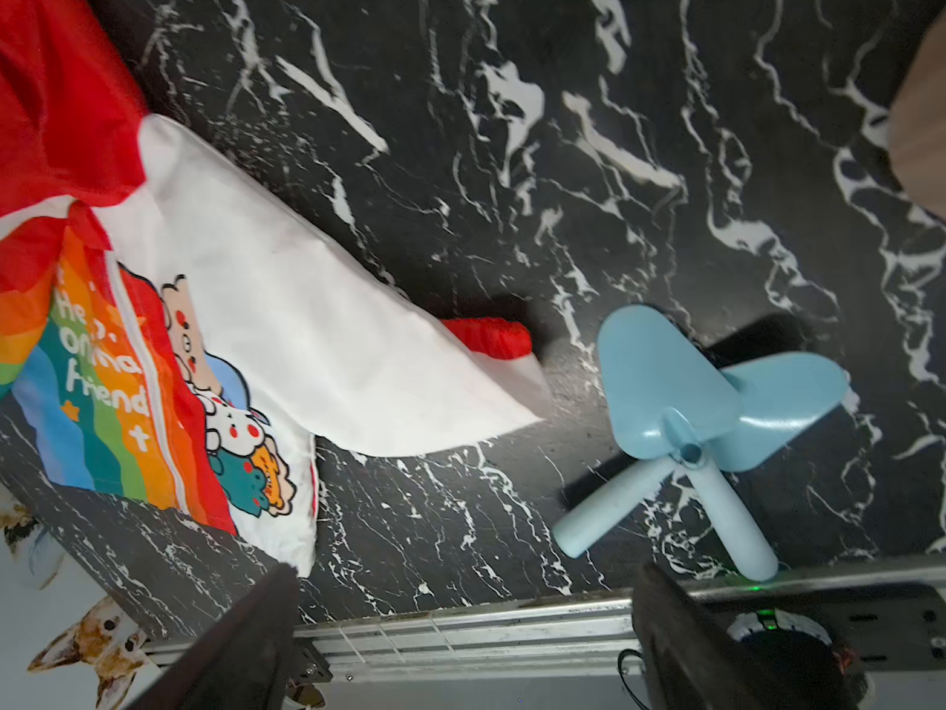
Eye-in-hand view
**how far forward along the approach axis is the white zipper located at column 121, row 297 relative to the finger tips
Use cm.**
26.8 centimetres.

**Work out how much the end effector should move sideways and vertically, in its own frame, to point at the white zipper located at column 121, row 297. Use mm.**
300 millimetres to the left / 29 millimetres down.

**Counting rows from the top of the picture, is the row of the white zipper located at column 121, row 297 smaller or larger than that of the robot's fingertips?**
Smaller.

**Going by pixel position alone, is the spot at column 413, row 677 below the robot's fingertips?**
Yes.

